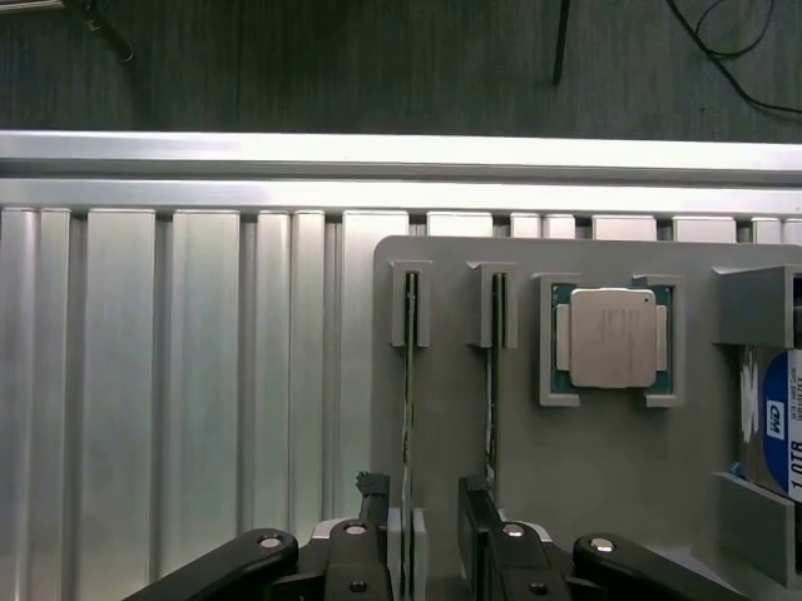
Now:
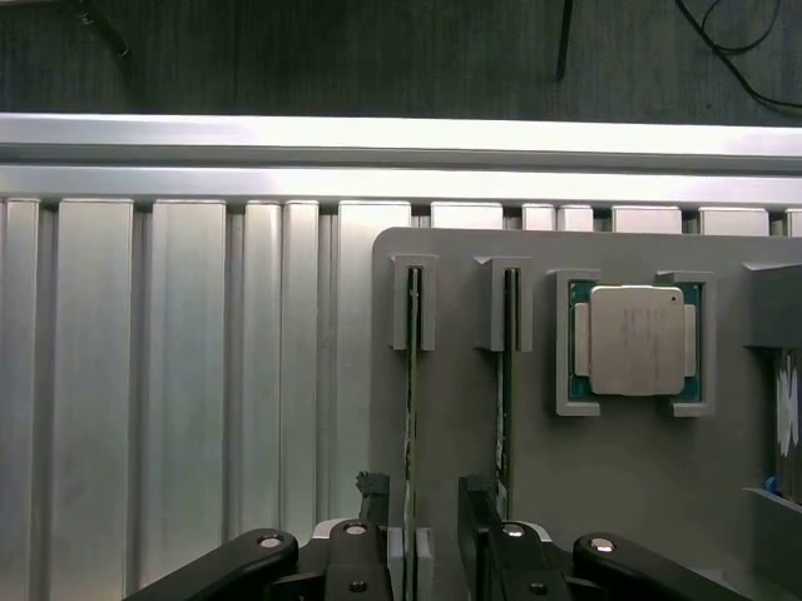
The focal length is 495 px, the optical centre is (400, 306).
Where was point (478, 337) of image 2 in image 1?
[469, 335]
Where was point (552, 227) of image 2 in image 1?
[537, 234]
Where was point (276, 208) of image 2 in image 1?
[285, 217]
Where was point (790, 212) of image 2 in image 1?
[755, 220]
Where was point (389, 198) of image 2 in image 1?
[388, 208]
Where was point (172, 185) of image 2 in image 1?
[190, 197]
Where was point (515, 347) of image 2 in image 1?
[502, 344]
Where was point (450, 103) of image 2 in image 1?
[449, 107]
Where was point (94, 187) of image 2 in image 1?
[120, 198]
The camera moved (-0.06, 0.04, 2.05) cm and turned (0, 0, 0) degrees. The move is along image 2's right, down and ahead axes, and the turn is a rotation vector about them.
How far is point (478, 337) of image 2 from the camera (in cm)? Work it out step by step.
Match in image 1: (469, 335)
Lens distortion: small
With the camera's turn undone = (469, 335) rotated by (0, 0, 0) degrees = (469, 335)
Disparity in x = 469 - 478 = -9 px, too small to triangulate
Depth ≈ 20.4 cm
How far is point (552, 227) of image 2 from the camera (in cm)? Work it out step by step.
Match in image 1: (537, 234)
Lens distortion: small
With the camera's turn undone = (537, 234) rotated by (0, 0, 0) degrees = (537, 234)
Disparity in x = 537 - 552 = -15 px
Pixels from centre = 537 - 400 = 137 px
Depth = (focal length × move right - pixels from centre × move ahead) / disparity = (495 × (-0.06) - 137 × 2.05) / (-15) = (-29.7 - 280.85) / (-15) = -310.55 / (-15) = 20.7 cm
